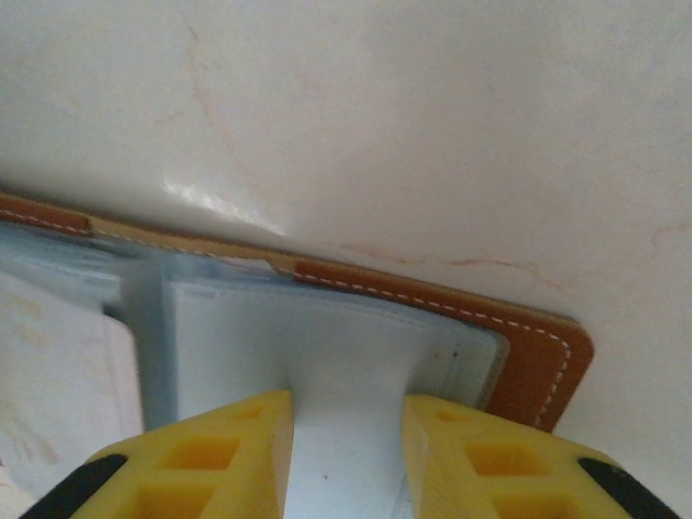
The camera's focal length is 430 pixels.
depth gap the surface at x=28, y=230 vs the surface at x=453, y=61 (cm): 3
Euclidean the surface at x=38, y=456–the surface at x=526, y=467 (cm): 12
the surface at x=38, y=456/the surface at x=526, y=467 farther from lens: surface at x=38, y=456
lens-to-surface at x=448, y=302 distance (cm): 8
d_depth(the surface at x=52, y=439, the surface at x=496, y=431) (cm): 4
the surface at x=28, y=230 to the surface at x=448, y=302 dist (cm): 9
